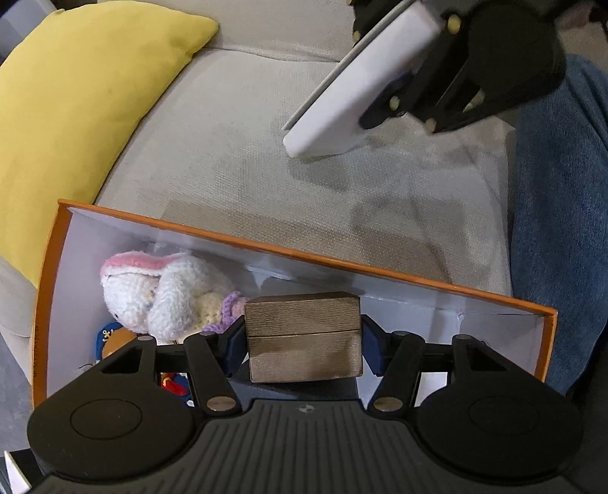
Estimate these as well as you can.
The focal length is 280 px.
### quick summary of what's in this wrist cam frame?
A black gripper holds a wooden block over an open white box with orange edges containing a crocheted bunny and other small toys, on a light-coloured sofa with a yellow cushion, while a second black gripper holds a white object nearby.

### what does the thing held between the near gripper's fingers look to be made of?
Wood, by the look of it

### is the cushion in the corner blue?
No, the cushion is yellow.

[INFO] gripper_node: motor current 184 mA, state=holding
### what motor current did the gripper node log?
It logged a motor current of 184 mA.

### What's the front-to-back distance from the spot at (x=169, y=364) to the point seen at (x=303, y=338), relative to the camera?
4.4 cm

